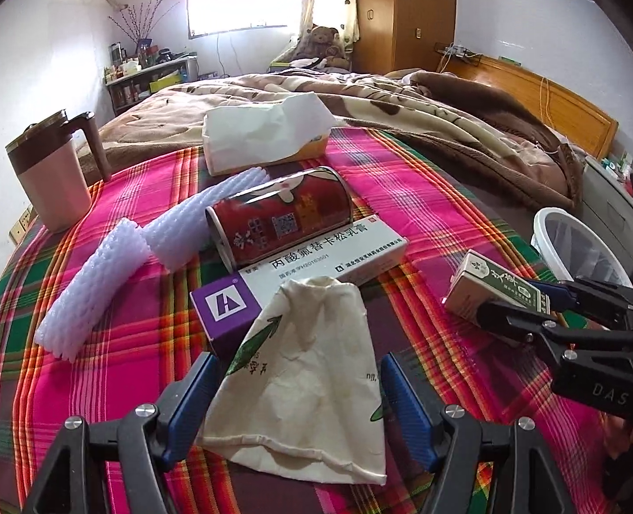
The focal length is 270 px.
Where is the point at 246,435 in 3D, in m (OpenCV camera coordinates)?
(-0.029, 0.076, 0.095)

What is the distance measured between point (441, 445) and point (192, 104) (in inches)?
41.26

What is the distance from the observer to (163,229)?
0.515ft

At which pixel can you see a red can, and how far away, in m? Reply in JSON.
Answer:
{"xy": [281, 214], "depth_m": 0.152}

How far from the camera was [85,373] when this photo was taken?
111 mm

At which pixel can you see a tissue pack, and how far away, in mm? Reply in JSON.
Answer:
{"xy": [259, 130], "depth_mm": 253}

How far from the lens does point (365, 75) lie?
1355mm

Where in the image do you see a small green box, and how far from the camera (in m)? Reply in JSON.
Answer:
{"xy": [480, 276], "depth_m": 0.138}

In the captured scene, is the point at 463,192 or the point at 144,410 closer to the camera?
the point at 144,410

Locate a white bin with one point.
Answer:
(577, 250)

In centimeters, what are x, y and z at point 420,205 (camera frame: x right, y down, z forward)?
(9.9, -5.0, 24.4)

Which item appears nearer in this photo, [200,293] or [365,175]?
[200,293]

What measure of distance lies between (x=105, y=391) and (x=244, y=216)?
0.13 meters

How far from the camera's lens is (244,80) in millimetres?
1044

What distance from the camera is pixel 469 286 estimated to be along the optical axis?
0.14m

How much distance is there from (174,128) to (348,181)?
0.50 metres

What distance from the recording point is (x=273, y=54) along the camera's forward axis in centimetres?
195.9

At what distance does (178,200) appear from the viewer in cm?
24.1

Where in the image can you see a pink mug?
[55,170]

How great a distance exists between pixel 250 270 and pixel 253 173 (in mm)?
99

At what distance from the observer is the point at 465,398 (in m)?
0.12

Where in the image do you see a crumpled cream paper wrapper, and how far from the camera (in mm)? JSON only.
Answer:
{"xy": [303, 378], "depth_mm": 106}

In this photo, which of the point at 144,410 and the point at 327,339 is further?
the point at 327,339
